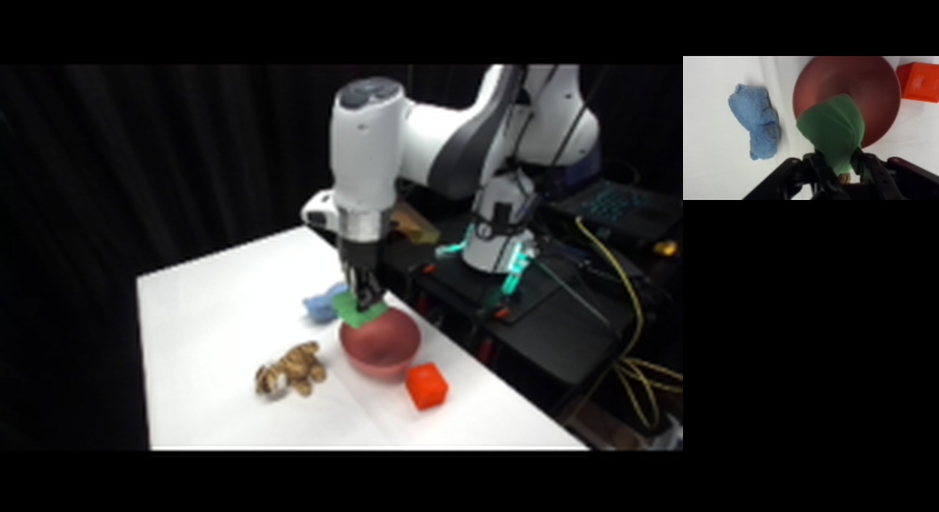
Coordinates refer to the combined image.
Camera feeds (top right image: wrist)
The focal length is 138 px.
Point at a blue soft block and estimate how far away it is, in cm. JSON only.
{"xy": [756, 118], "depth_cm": 27.3}
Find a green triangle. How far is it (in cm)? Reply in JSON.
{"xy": [833, 130], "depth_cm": 14.1}
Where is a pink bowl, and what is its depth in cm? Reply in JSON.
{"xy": [860, 86], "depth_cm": 27.1}
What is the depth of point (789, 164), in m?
0.107
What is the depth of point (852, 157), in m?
0.140
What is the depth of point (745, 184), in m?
0.385
